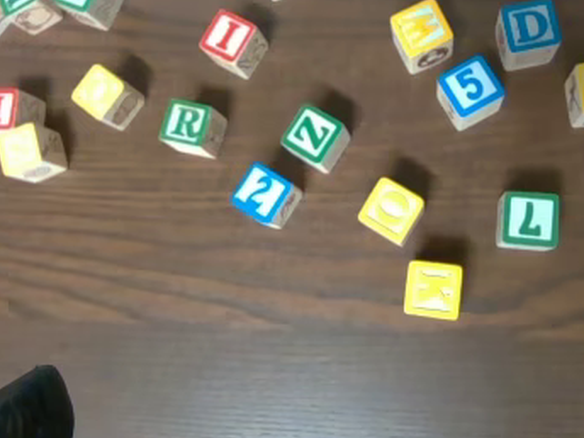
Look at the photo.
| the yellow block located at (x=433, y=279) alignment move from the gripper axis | right by 2.3 inches / down by 4.1 inches |
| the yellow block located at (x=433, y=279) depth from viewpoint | 12.3 inches |
